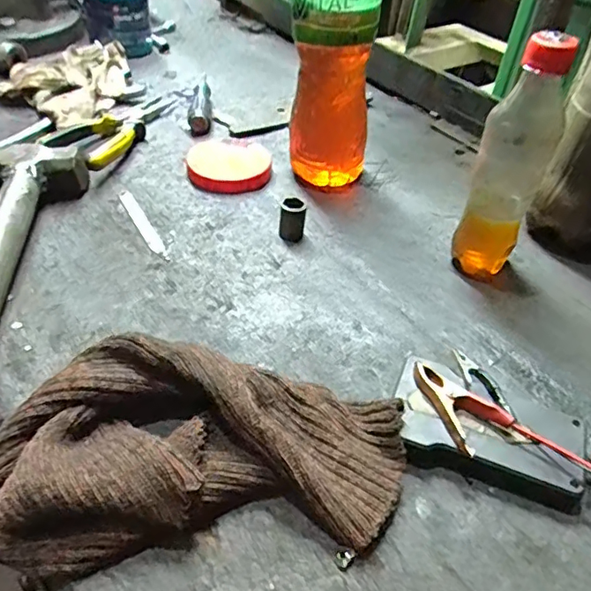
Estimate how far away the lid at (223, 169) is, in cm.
54.7
